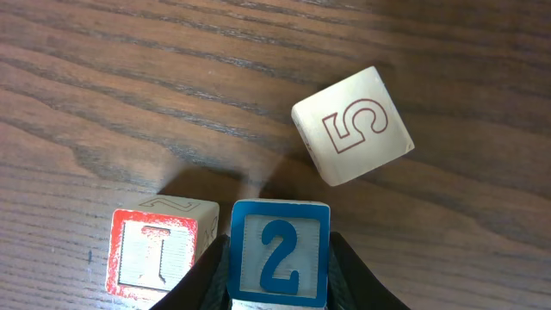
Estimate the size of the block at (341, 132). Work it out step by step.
Real size ≈ 3.0 cm
Edge pixels: (308, 149), (394, 106)
Size in the image = √((394 - 308)² + (149 - 106)²) = 96 px
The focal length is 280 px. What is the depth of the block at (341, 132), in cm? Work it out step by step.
Distance = focal length · real size / size in the image = 280 · 3.0 / 96 = 8.8 cm
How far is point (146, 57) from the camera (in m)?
0.123
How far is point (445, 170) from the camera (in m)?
0.117
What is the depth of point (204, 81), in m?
0.122
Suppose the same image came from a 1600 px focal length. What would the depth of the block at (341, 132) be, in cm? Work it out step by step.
Distance = focal length · real size / size in the image = 1600 · 3.0 / 96 = 50.0 cm
